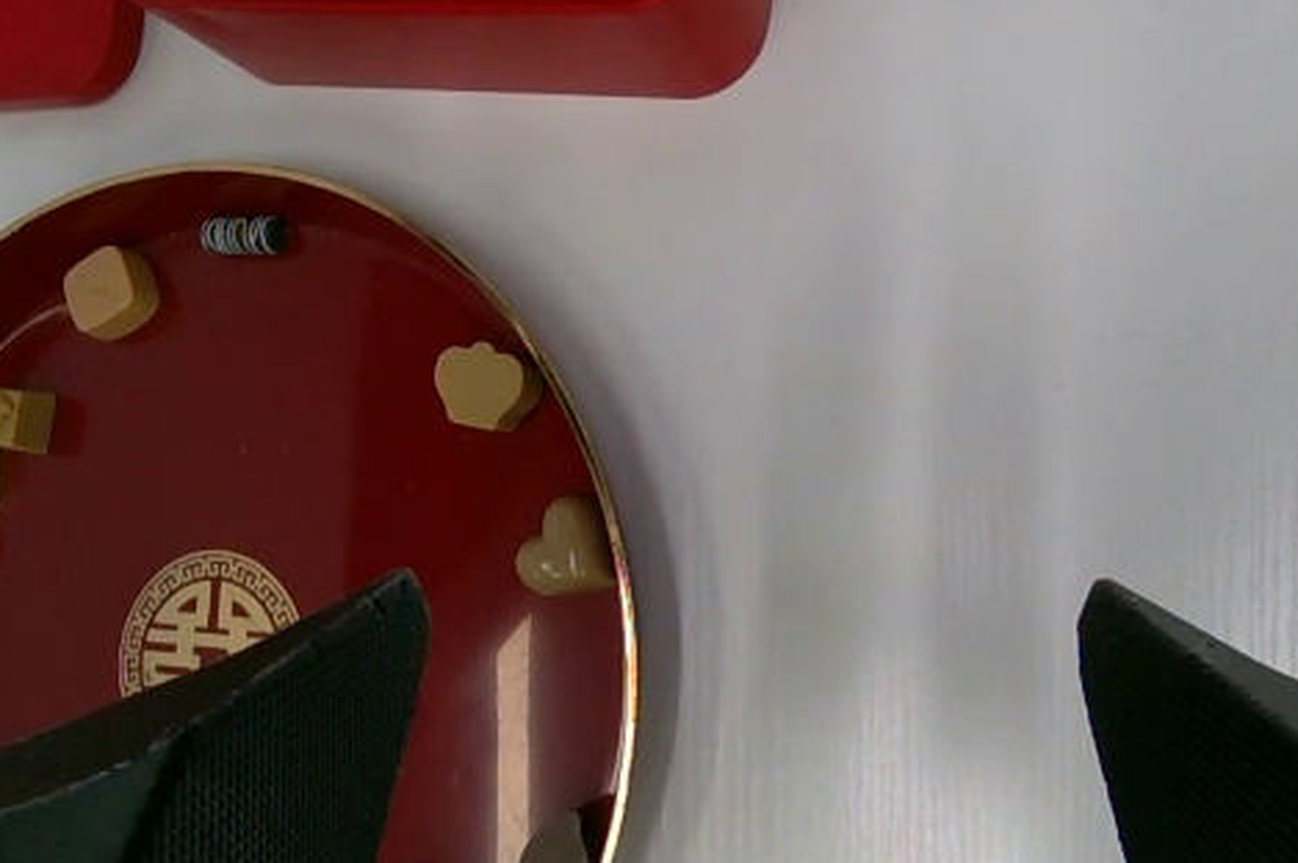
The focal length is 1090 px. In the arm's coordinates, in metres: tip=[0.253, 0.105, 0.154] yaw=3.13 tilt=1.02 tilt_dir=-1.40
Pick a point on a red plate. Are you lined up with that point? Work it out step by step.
Red plate: pixel (269, 427)
Spot straight below the gripper: (908, 606)
Offset right in the picture ≈ -0.198 m
Offset up in the picture ≈ 0.053 m
Picture right, in the arm's axes = (cos(yaw), sin(yaw)) = (cos(3.13), sin(3.13)) = (-1.000, 0.012)
Picture up, in the arm's axes = (-sin(yaw), cos(yaw)) = (-0.012, -1.000)
Move = offset right × picture right + offset up × picture up = -0.198 × (-1.000, 0.012) + 0.053 × (-0.012, -1.000) = (0.197, -0.055) m
New position = tip + move = (0.253, 0.105) + (0.197, -0.055) = (0.450, 0.050) m
Distance to move = √(0.197² + (-0.055)²) = 0.205 m
Lined up (within 0.02 m)? 0.205 ≥ 0.02, so no
